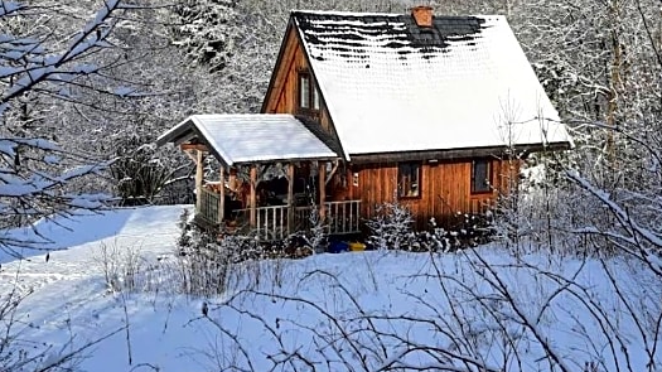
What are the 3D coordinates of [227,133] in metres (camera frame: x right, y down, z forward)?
(-2.16, -1.12, 15.44)

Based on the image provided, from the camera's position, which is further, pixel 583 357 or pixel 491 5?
pixel 491 5

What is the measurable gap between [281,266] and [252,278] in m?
0.94

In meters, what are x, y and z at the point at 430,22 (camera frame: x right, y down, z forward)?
(2.53, -4.15, 18.22)

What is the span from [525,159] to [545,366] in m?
12.8

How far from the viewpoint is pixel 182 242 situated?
48.0 feet

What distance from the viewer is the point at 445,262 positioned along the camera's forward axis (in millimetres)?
9725

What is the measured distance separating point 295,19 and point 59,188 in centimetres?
1451

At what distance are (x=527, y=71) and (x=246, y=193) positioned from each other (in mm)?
7533

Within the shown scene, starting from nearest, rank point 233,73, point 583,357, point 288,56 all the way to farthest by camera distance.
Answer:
point 583,357
point 288,56
point 233,73

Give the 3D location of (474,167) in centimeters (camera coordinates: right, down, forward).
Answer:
(328, -44, 1658)

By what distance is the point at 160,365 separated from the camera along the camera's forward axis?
20.4 feet

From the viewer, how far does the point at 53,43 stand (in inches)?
147

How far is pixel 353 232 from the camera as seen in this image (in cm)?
1542

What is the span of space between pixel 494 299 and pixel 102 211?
1568 millimetres

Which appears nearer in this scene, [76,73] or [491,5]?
[76,73]

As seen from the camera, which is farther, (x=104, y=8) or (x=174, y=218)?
(x=174, y=218)

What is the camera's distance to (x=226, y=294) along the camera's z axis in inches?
330

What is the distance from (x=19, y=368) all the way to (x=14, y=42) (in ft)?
4.85

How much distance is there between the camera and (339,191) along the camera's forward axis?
1627cm

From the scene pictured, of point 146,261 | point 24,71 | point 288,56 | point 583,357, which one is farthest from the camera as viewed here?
point 288,56

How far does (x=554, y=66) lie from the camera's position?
21596 millimetres

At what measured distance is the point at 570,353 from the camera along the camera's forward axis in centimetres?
479
